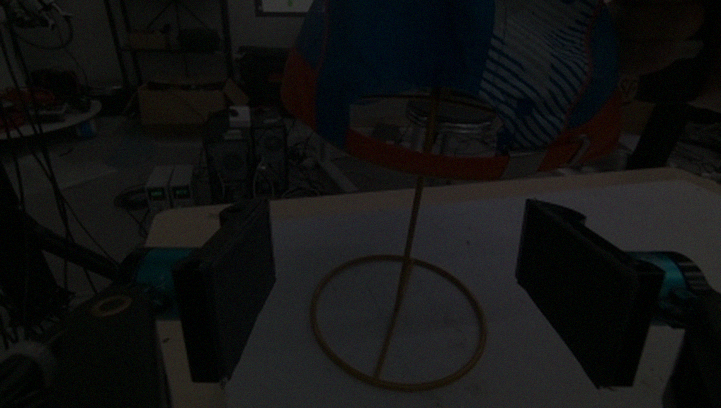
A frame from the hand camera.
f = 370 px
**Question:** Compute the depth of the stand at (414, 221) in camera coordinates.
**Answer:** Around 0.291 metres

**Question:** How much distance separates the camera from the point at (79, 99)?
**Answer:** Around 2.359 metres

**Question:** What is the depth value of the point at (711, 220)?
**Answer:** Around 0.543 metres

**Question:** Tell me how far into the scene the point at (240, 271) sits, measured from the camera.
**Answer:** Around 0.079 metres

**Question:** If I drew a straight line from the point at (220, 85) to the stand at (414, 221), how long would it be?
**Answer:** Around 2.575 metres

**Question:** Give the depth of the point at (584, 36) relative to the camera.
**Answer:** Around 0.169 metres

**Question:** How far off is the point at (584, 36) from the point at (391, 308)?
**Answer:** Around 0.263 metres

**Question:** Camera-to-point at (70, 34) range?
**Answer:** Around 2.518 metres

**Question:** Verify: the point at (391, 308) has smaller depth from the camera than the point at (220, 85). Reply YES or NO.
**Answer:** YES

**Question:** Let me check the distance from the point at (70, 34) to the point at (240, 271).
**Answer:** Around 3.350 metres

